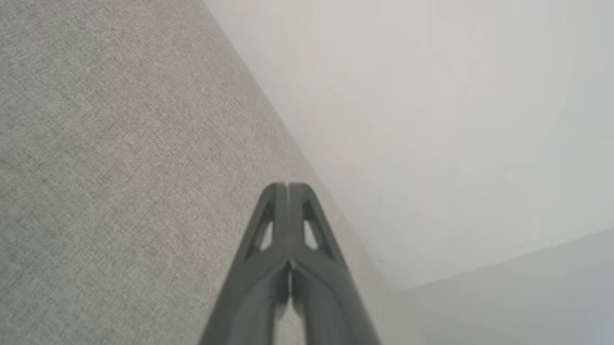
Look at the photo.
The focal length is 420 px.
(1) Would point (173, 205) be more than 0.5 m from the camera in this shot?
Solution: nope
(2) Distance of point (320, 5) from the lens? Use metres. Round it.
Solution: 0.55 m
(3) Where along the depth axis is point (468, 98), counting from the camera? Use metres. Round it.
Solution: 0.61 m
(4) nearer the camera? point (441, 172) or point (153, 240)
Solution: point (153, 240)
(5) What's the camera depth reading for point (237, 171)? Use metres. Round it.
Solution: 0.32 m
(6) Please give distance of point (468, 98) from point (173, 205). Use metres. Round it.
Solution: 0.50 m
